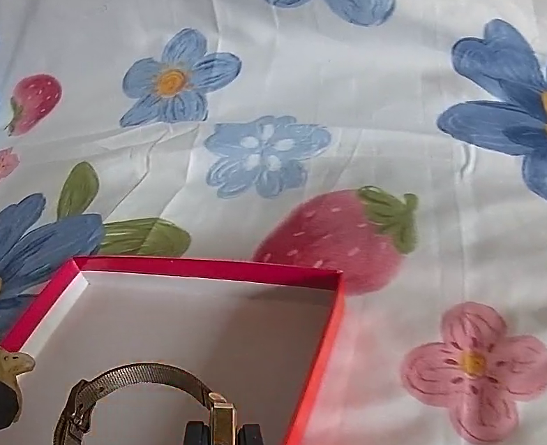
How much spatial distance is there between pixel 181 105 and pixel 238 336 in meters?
0.298

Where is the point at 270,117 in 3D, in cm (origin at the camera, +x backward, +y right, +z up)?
(-41.8, -0.1, 10.4)

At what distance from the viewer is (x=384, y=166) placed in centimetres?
34.1

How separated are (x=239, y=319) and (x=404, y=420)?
115 millimetres

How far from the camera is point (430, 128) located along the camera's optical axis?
37.1 centimetres

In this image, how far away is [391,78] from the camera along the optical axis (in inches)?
16.37

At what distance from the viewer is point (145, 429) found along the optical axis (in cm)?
20.4

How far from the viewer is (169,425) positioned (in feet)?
0.670

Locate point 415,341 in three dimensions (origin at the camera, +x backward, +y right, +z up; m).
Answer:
(-0.221, 0.079, -0.061)

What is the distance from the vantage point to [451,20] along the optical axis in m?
0.382

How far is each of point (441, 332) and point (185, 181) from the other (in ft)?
0.860

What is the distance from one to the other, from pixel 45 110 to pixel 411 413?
0.578 m

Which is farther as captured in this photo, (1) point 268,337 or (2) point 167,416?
(1) point 268,337

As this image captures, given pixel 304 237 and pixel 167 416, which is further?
pixel 304 237

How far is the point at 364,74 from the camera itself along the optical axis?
42.2 cm

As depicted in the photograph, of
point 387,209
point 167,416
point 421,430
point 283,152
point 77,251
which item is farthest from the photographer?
point 283,152

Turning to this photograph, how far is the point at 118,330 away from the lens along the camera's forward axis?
10.65 inches

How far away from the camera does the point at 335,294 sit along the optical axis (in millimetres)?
242

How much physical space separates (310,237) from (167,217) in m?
0.133

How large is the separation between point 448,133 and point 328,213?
146mm

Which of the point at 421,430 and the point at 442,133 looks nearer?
the point at 421,430

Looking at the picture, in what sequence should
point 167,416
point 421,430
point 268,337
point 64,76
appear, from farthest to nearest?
1. point 64,76
2. point 268,337
3. point 167,416
4. point 421,430

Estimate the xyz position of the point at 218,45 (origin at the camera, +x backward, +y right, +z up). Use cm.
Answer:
(-45.6, -5.5, 20.3)
